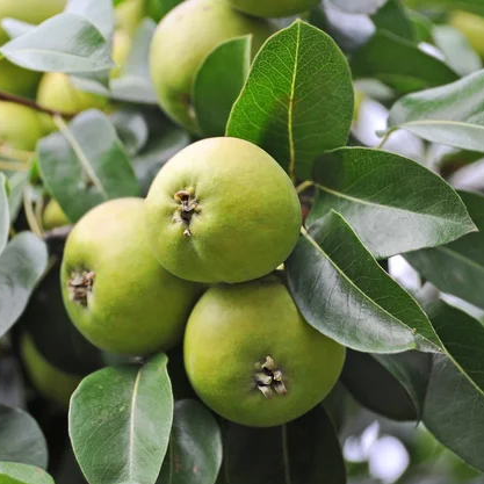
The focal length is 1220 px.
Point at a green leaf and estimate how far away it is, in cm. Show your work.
Position in the image: (388, 200)
Edge pixels: (313, 172), (471, 231)
Apparent size = sqrt((471 - 313)^2 + (231 - 172)^2) = 169 px
Real size ≈ 6.8 cm
Depth = focal length * real size / apparent size = 1220 * 6.8 / 169 = 49.1 cm
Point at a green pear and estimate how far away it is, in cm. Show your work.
Position in the image: (258, 354)
Edge pixels: (193, 310), (323, 398)
Apparent size = sqrt((323 - 193)^2 + (398 - 310)^2) = 157 px
Real size ≈ 6.2 cm
Depth = focal length * real size / apparent size = 1220 * 6.2 / 157 = 48.2 cm
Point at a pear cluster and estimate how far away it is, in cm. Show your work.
Position in the image: (204, 281)
Edge pixels: (135, 197), (306, 411)
Apparent size = sqrt((306 - 135)^2 + (411 - 197)^2) = 274 px
Real size ≈ 10.9 cm
Depth = focal length * real size / apparent size = 1220 * 10.9 / 274 = 48.5 cm
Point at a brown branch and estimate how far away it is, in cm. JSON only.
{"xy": [0, 95], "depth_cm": 61.1}
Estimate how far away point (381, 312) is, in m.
0.459
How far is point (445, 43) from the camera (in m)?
0.734
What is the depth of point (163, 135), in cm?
65.1
